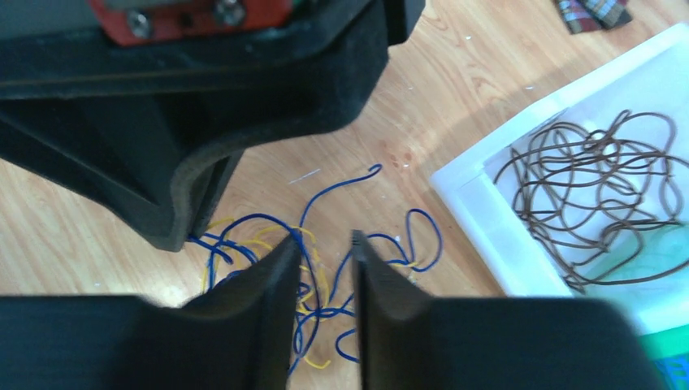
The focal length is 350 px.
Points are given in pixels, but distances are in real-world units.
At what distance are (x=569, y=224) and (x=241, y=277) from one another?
237 millimetres

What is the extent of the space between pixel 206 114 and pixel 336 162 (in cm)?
17.0

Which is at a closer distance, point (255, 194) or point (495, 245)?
point (495, 245)

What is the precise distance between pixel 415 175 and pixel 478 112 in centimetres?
7.7

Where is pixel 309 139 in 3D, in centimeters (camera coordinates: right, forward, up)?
(-2.1, 23.3, 3.6)

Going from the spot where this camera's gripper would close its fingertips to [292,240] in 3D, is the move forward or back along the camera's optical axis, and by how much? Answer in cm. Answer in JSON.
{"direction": "back", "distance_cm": 1.9}

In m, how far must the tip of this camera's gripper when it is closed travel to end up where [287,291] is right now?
0.047

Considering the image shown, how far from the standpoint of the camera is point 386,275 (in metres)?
0.093

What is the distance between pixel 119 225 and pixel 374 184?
0.152 meters

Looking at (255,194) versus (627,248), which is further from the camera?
(627,248)

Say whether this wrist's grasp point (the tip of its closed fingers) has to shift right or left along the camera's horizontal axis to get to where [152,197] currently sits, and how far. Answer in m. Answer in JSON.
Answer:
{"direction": "left", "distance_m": 0.048}

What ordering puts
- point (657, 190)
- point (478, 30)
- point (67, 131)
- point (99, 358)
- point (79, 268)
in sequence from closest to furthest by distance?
point (99, 358), point (67, 131), point (79, 268), point (657, 190), point (478, 30)

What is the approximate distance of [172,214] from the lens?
101 mm

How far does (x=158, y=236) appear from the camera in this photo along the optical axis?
0.386ft

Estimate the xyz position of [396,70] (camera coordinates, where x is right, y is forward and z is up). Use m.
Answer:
(0.041, 0.264, 0.093)

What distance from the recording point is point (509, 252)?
0.629 feet

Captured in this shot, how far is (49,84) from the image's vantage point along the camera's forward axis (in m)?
0.050

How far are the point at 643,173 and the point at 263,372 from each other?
0.301 meters

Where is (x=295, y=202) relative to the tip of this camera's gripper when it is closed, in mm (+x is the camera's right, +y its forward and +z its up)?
(-23, 69, 14)

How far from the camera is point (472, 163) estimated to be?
0.193 m

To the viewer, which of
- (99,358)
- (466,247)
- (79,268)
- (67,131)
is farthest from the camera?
(466,247)

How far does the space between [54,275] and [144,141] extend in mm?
158

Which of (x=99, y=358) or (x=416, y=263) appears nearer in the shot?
(x=99, y=358)

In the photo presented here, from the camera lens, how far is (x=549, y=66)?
11.62 inches

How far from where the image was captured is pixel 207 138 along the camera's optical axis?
0.200ft

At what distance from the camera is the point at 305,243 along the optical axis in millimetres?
211

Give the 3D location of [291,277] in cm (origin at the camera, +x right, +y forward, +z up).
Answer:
(-1.6, 11.4, -2.8)
